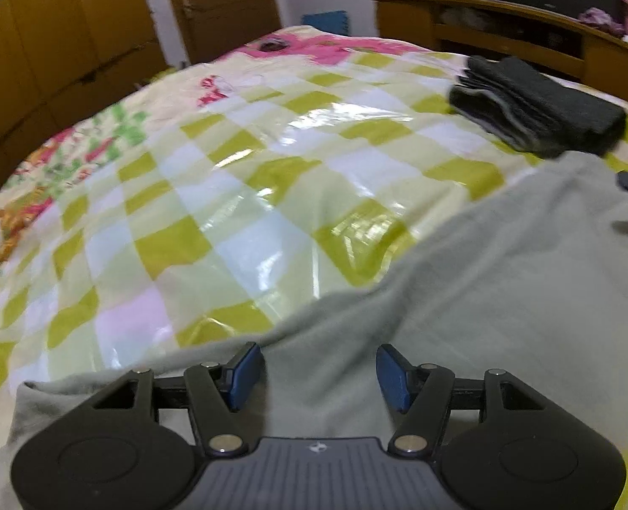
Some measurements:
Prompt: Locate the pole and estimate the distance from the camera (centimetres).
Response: not in view

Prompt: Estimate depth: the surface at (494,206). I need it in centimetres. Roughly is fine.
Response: 19

